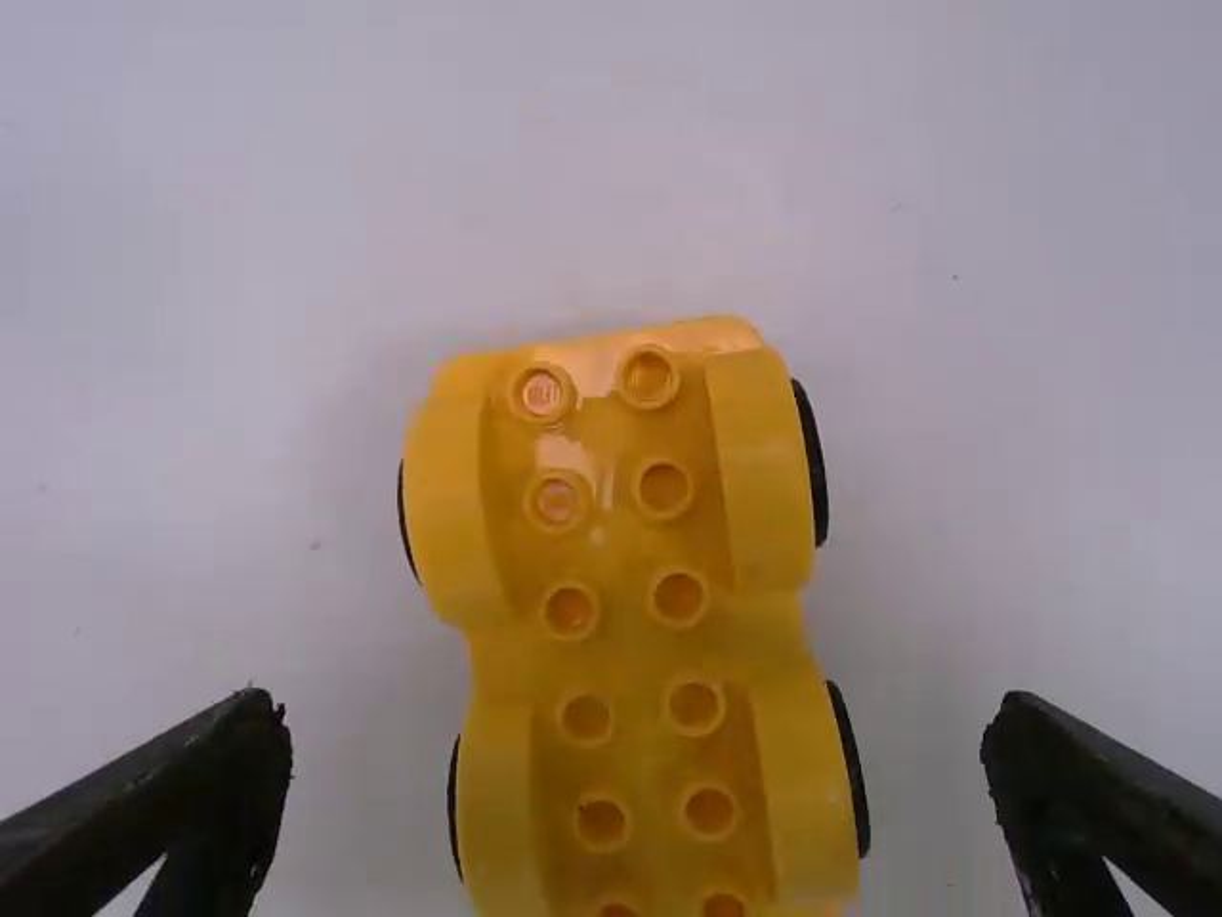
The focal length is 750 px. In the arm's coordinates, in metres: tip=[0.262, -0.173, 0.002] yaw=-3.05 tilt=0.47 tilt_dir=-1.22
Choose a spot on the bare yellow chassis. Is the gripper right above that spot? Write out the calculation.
Bare yellow chassis: at (634, 650)
Going straight down, the gripper lands at: (643, 703)
Gap right in the image ≈ -0.001 m
Gap up in the image ≈ 0.007 m
Image right, in the arm's axes = (cos(yaw), sin(yaw)) = (cos(-3.05), sin(-3.05)) = (-0.996, -0.091)
Image up, in the arm's axes = (-sin(yaw), cos(yaw)) = (0.091, -0.996)
Move = gap right × image right + gap up × image up = -0.001 × (-0.996, -0.091) + 0.007 × (0.091, -0.996) = (0.002, -0.007) m
Target = tip + move = (0.262, -0.173) + (0.002, -0.007) = (0.264, -0.180) m
Length of the move = √(0.002² + (-0.007)²) = 0.007 m
Lined up (within 0.02 m)? 0.007 < 0.02, so yes
